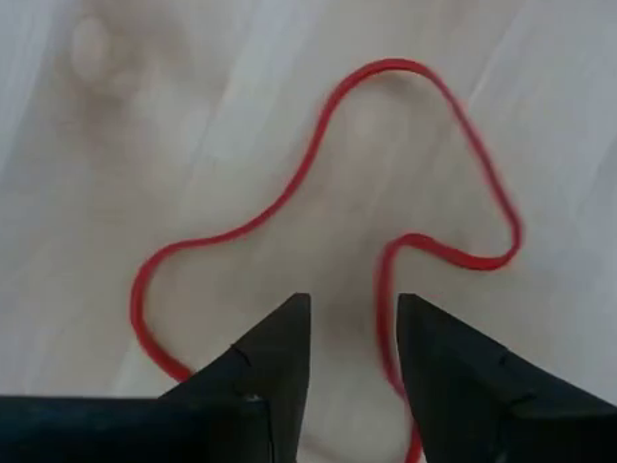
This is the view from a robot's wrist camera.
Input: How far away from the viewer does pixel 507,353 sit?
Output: 74 millimeters
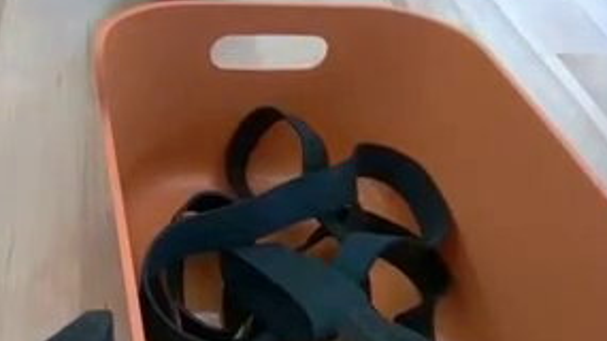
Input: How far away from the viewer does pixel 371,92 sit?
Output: 301 millimeters
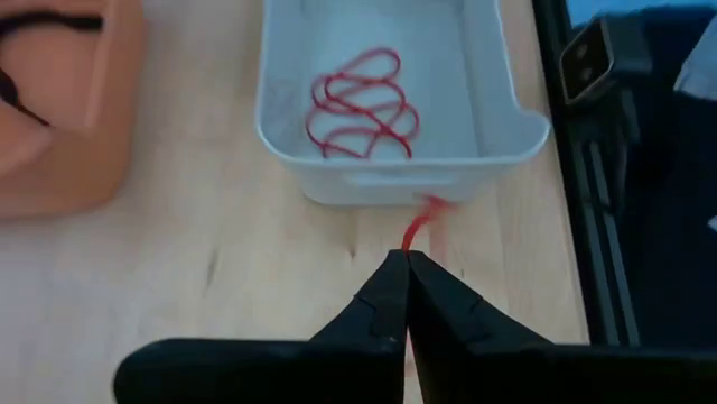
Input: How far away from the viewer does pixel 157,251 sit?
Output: 229 millimeters
